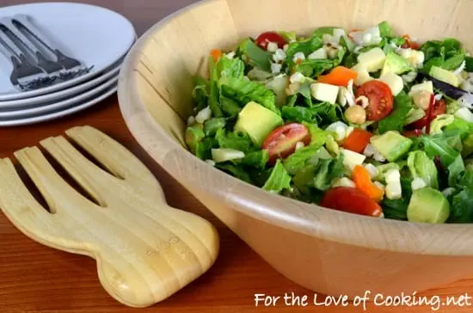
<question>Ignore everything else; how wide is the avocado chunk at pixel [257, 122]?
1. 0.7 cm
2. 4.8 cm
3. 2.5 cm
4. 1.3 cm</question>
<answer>3</answer>
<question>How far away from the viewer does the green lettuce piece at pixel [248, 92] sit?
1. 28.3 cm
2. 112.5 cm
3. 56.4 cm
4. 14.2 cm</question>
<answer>3</answer>
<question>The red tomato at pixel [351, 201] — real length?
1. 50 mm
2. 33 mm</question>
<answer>2</answer>
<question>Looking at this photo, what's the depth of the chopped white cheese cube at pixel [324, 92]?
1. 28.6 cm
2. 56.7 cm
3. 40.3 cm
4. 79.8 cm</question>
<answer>2</answer>
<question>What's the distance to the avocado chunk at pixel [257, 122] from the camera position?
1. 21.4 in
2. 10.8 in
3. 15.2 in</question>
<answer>1</answer>
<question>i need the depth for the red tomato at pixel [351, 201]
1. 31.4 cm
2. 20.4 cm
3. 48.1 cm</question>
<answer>3</answer>
